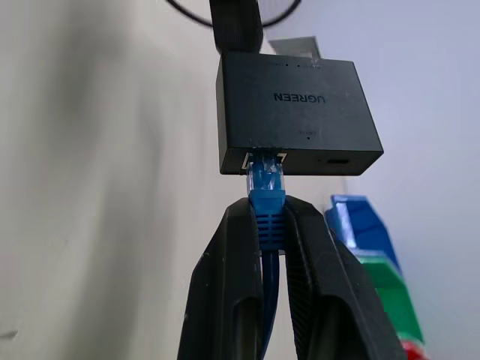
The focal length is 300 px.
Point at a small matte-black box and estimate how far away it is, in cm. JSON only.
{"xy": [297, 108], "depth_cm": 10.7}
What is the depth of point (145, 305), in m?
0.173
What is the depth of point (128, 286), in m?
0.169
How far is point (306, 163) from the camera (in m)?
0.107
